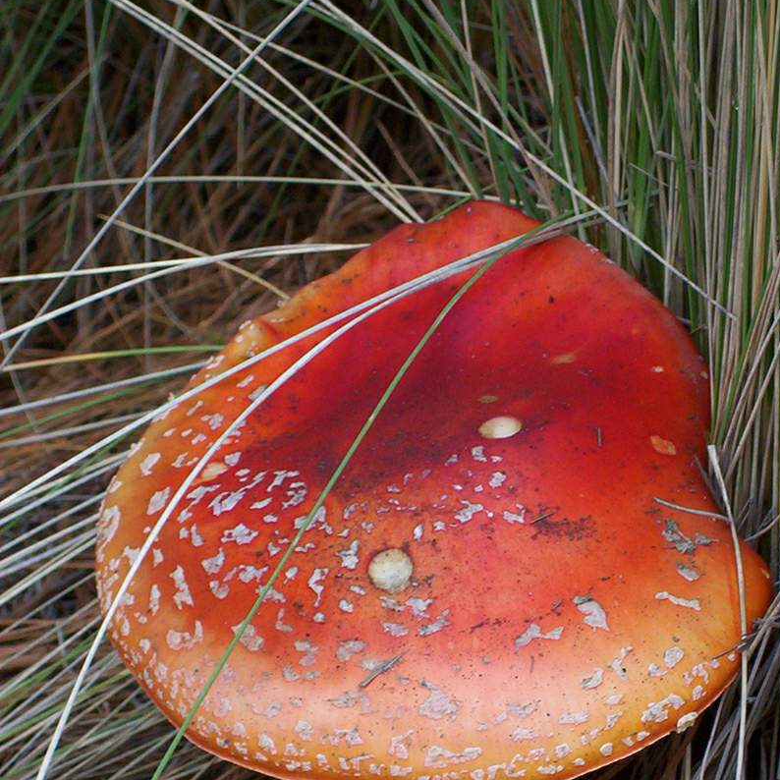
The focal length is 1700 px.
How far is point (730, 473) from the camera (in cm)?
45.2
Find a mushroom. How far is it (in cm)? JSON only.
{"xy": [436, 529], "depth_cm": 43.6}
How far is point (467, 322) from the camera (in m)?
0.49
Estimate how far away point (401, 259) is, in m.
0.51
